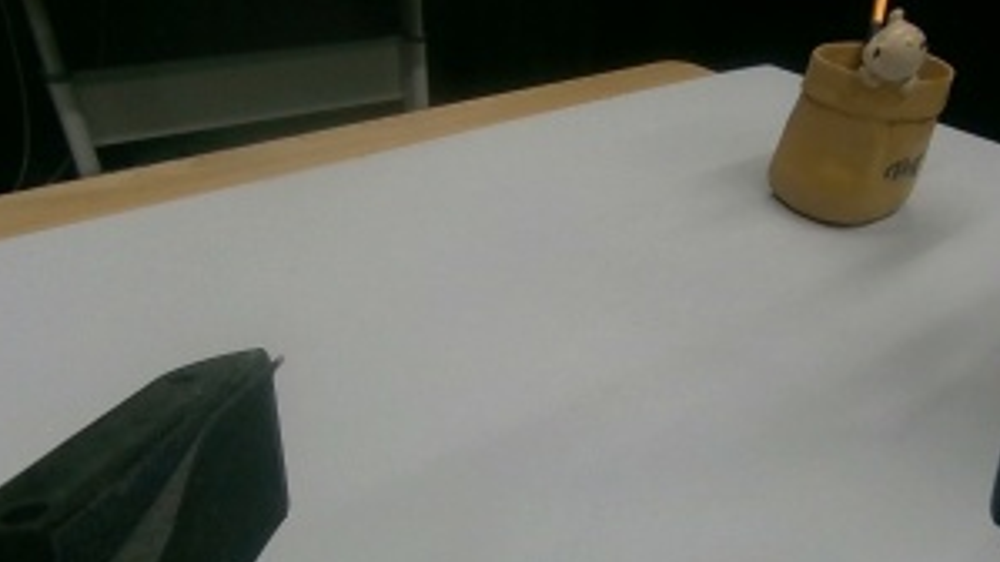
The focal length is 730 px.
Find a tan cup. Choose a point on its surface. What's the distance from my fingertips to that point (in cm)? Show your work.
Where the fingertips would meet: pixel (628, 390), depth: about 11.4 cm
Tan cup: pixel (854, 145), depth: about 36.7 cm
Ahead = object depth - fingertip depth = 36.7 - 11.4 = 25.3 cm
Right of the fingertips: about 13.6 cm
Down from the fingertips: about -10.8 cm
Total distance = sqrt(ahead^2 + right^2 + down^2) = sqrt(25.3^2 + 13.6^2 + (-10.8)^2) = 30.7 cm
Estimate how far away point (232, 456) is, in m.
0.076
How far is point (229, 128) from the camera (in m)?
1.655
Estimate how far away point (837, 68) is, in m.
0.361
